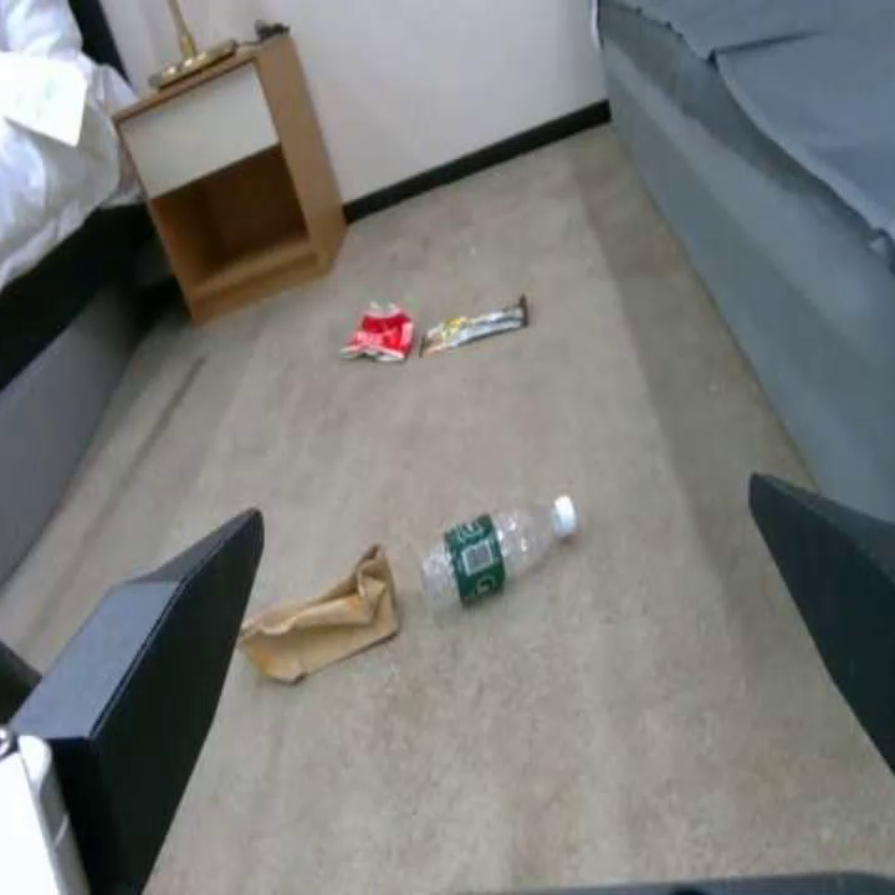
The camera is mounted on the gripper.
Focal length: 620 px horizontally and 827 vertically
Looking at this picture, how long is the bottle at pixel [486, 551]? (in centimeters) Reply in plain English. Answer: Physically, the bottle at pixel [486, 551] is about 17.8 centimeters in length.
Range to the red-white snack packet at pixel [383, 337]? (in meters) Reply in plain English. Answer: The camera sees the red-white snack packet at pixel [383, 337] at a depth of 1.220 meters.
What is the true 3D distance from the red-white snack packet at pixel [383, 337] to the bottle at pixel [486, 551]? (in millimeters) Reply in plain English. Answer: The vector from the red-white snack packet at pixel [383, 337] to the bottle at pixel [486, 551] has a length of 636 millimeters.
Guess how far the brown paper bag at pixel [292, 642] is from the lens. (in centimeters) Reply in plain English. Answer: Measured from the camera, the brown paper bag at pixel [292, 642] is 68.7 centimeters away.
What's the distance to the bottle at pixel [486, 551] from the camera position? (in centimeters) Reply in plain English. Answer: The bottle at pixel [486, 551] is at a depth of 65.9 centimeters.
